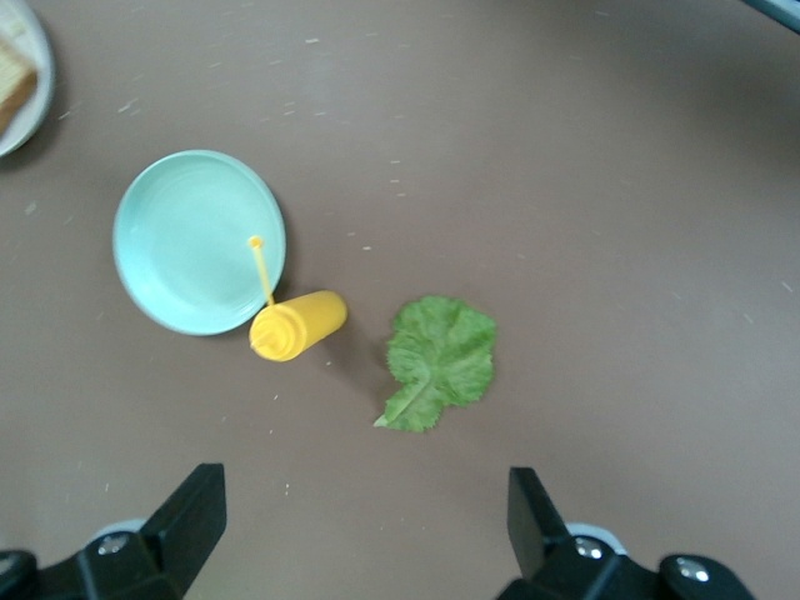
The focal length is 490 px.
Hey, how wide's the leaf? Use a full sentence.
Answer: The width of the leaf is 11.2 cm.
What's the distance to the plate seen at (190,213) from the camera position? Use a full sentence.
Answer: The scene depth at the plate seen at (190,213) is 54.2 cm.
